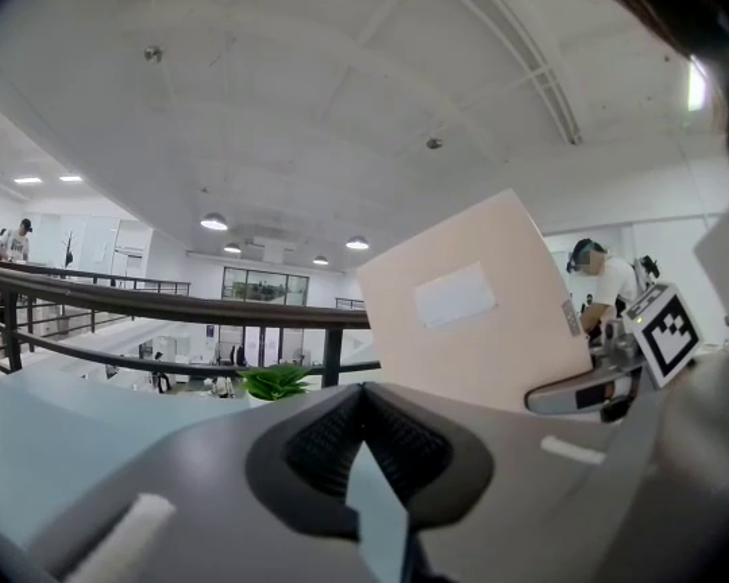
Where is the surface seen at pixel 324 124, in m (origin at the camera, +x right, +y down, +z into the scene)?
(-0.569, -2.476, 2.438)

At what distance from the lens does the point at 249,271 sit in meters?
5.909

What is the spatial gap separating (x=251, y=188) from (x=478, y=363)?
4796mm

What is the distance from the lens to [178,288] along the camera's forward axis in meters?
4.482

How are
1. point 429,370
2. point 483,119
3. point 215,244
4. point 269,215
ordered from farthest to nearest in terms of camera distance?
point 215,244
point 269,215
point 483,119
point 429,370

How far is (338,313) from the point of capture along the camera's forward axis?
0.720m

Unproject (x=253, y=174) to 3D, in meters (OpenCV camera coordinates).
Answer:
(-2.147, -2.266, 3.261)

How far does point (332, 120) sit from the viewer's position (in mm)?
2373

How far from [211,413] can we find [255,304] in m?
0.334

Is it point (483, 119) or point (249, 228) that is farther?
point (249, 228)

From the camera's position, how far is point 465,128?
7.483ft

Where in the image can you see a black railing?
[120,296]

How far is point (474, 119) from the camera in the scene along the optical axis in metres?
2.080

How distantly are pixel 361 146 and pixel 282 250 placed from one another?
154.76 inches

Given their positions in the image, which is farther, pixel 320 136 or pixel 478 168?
pixel 478 168

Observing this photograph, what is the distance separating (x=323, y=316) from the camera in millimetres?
686

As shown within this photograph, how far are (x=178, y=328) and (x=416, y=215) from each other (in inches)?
278.46

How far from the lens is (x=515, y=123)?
193.8cm
